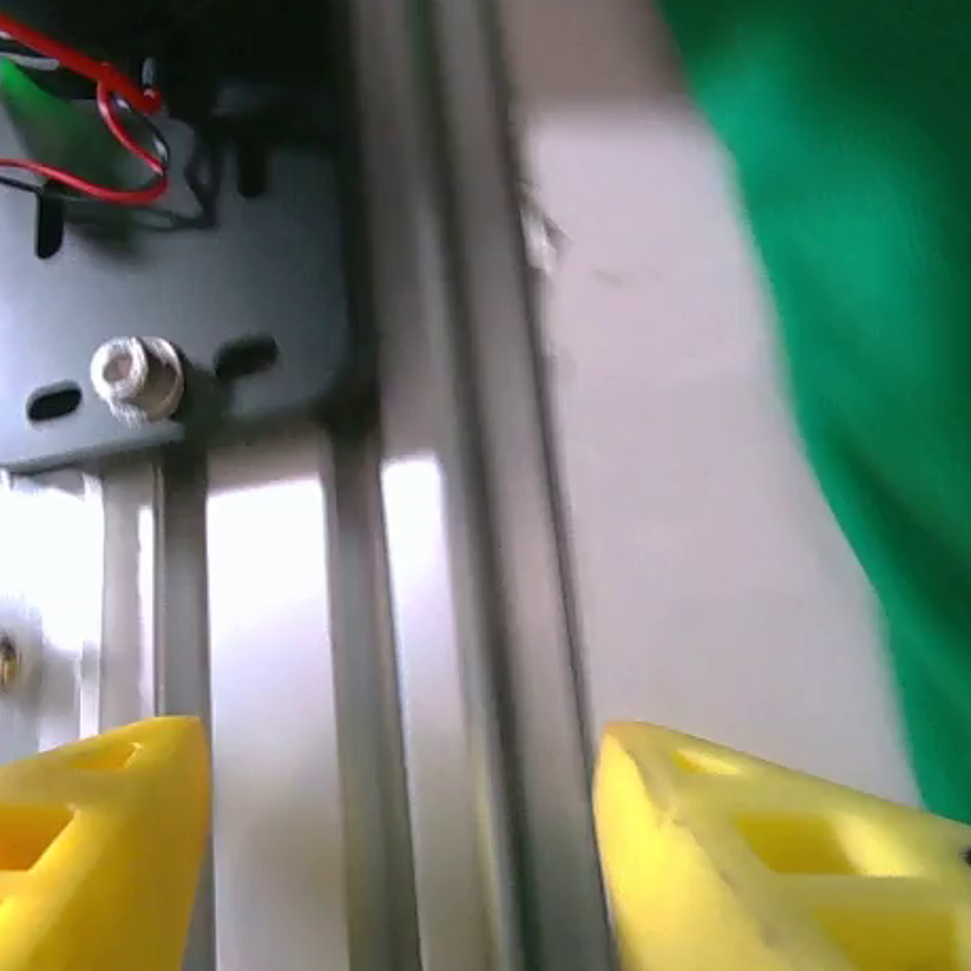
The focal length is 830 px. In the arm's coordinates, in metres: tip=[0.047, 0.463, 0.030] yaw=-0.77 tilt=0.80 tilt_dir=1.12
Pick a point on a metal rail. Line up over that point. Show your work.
Metal rail: at (419, 506)
Going straight down, the gripper lands at: (446, 752)
Gap right in the picture ~ -0.003 m
Gap up in the picture ~ 0.033 m
Picture right, in the arm's axes = (cos(yaw), sin(yaw)) = (cos(-0.77), sin(-0.77)) = (0.718, -0.696)
Picture up, in the arm's axes = (-sin(yaw), cos(yaw)) = (0.696, 0.718)
Move = gap right * picture right + gap up * picture up = -0.003 * (0.718, -0.696) + 0.033 * (0.696, 0.718) = (0.021, 0.026) m
New position = tip + move = (0.047, 0.463) + (0.021, 0.026) = (0.068, 0.489) m
Distance to move = sqrt(0.021**2 + 0.026**2) = 0.033 m
Already lined up (within 0.02 m)? 0.033 >= 0.02, so no
